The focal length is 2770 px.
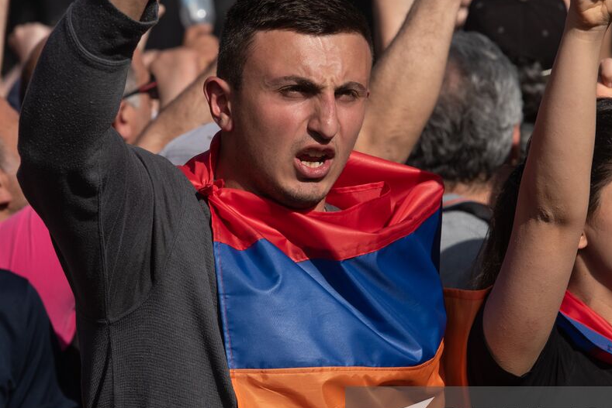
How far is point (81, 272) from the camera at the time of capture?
16.9ft

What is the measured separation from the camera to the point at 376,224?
19.4ft

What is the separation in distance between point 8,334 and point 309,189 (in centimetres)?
163

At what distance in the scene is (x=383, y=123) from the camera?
23.9ft

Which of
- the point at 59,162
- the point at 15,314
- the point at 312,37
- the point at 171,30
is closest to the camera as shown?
the point at 59,162

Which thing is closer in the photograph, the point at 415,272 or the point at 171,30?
the point at 415,272

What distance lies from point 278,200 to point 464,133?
7.49 feet

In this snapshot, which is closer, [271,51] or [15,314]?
[271,51]

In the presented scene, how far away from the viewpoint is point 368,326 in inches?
219

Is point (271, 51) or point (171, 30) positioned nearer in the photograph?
point (271, 51)

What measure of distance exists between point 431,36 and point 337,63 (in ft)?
4.91

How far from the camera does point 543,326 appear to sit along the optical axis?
18.7 ft

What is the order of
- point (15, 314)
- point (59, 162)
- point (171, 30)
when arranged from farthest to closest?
1. point (171, 30)
2. point (15, 314)
3. point (59, 162)

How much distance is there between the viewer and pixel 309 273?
5579 millimetres

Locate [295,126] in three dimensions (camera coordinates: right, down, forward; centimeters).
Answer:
(-2, -16, 566)

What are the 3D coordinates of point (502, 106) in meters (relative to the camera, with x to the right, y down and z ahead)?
(0.57, -0.28, 8.04)

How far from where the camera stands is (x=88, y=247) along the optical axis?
5.09 meters

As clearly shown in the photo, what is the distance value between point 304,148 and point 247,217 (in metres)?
0.20

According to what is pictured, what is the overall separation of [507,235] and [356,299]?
741 mm

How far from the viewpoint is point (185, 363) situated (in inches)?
210

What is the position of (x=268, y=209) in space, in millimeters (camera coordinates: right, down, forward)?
(-76, 11, 5653)

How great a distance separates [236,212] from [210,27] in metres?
6.79

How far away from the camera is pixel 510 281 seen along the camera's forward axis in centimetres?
571
